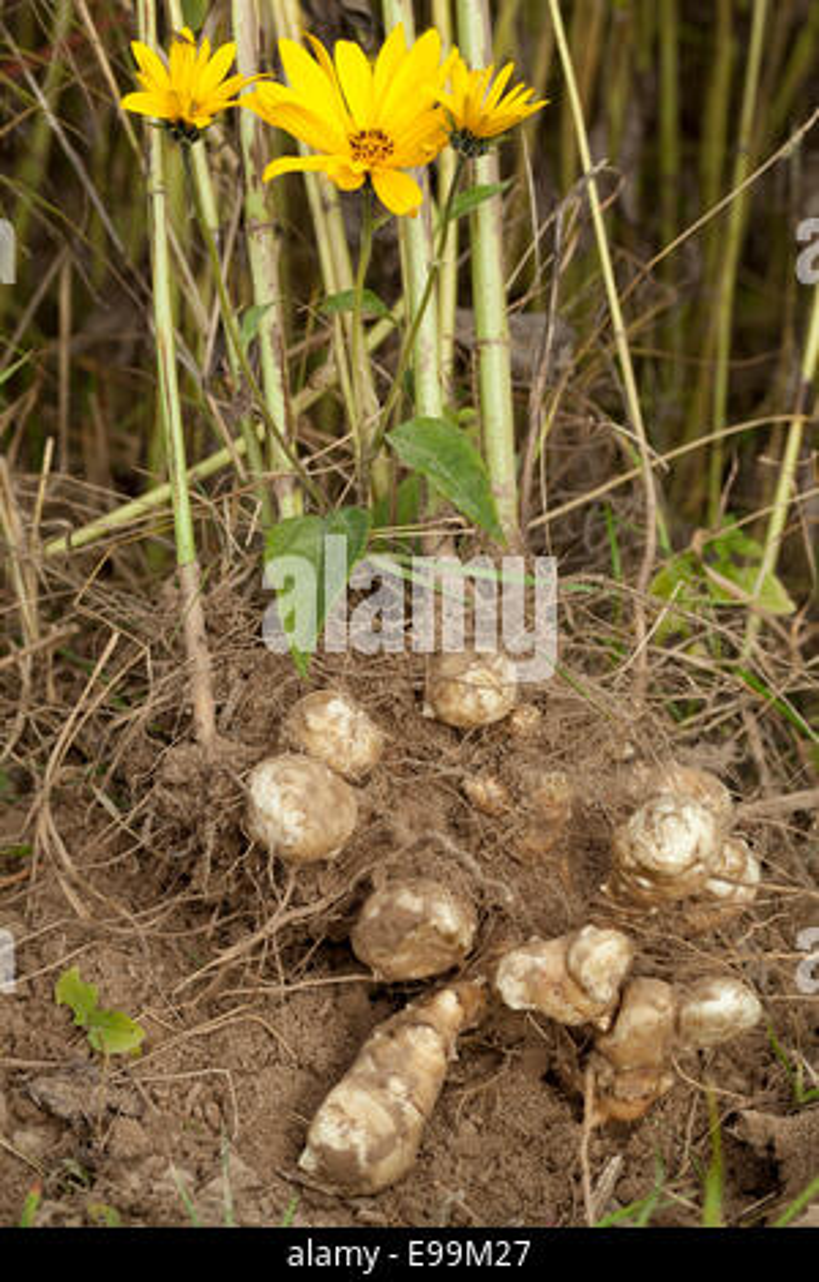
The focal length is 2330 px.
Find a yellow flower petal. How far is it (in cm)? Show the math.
Position in the image: (312, 80)
Endpoints: (282, 42), (350, 124)
Apparent size = √((350 − 282)² + (124 − 42)²) = 107 px
True size ≈ 4.1 cm
Distance = focal length × true size ÷ apparent size = 2330 × 4.1 ÷ 107 = 89.3 cm
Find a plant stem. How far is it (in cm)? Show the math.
Position in the image: (241, 345)
Endpoints: (184, 151), (320, 503)
Apparent size = √((320 − 184)² + (503 − 151)²) = 377 px
True size ≈ 15.3 cm
Distance = focal length × true size ÷ apparent size = 2330 × 15.3 ÷ 377 = 94.6 cm
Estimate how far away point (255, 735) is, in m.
0.997
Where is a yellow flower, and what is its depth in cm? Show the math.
Position in the image: (361, 113)
Endpoints: (247, 96), (443, 126)
Apparent size = √((443 − 247)² + (126 − 96)²) = 198 px
True size ≈ 7.7 cm
Distance = focal length × true size ÷ apparent size = 2330 × 7.7 ÷ 198 = 90.6 cm
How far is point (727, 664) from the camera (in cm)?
110.8
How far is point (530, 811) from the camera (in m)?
0.978
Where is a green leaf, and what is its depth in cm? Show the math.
Position in the image: (312, 571)
Endpoints: (298, 669), (339, 508)
Apparent size = √((339 − 298)² + (669 − 508)²) = 166 px
True size ≈ 6.7 cm
Distance = focal length × true size ÷ apparent size = 2330 × 6.7 ÷ 166 = 94.0 cm
